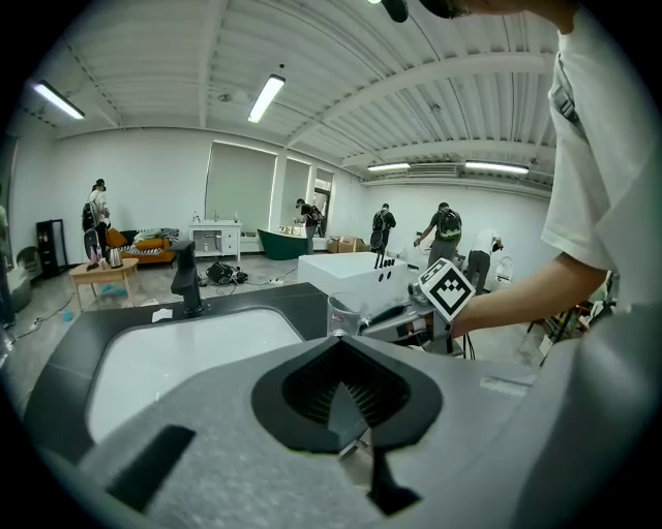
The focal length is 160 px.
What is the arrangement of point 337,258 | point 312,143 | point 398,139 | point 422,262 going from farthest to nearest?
point 422,262 > point 312,143 > point 398,139 > point 337,258

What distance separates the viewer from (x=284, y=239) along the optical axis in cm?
329.4

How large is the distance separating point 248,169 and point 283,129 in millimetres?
1221

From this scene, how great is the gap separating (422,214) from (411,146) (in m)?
1.93

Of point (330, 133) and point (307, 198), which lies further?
point (307, 198)

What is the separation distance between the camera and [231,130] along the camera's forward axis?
2.28 metres

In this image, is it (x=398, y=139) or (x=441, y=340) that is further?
(x=398, y=139)

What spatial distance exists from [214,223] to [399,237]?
185.88 inches

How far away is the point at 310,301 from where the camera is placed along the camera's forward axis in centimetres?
49.3

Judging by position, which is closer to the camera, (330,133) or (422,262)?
(330,133)

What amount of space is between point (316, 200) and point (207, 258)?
3.21 meters

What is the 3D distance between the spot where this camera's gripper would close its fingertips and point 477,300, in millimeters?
248

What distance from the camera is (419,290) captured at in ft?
0.85

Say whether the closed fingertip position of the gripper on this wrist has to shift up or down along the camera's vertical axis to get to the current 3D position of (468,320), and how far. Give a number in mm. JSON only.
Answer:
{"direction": "down", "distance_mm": 44}

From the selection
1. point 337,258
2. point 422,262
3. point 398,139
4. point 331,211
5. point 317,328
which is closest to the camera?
point 317,328

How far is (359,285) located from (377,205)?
4.22 m

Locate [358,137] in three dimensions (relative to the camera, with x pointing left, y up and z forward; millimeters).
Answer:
(-486, 2673, 2836)

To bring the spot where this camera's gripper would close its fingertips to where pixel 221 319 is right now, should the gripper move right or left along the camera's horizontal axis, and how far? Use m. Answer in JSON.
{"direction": "left", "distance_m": 0.300}

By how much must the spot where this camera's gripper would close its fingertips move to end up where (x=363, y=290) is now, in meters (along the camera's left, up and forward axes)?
(-0.278, -0.249, 1.470)

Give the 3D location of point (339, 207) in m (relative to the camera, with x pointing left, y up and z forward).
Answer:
(-0.128, 1.757, 4.871)

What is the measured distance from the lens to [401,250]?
177.57 inches

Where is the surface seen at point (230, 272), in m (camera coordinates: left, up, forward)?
(1.518, -0.154, 1.997)

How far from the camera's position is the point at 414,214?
13.642 feet

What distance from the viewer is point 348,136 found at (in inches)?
103.24

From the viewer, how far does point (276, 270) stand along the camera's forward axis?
2.83 m

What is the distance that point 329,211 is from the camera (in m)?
4.72

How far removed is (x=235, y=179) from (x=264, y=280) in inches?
100.77
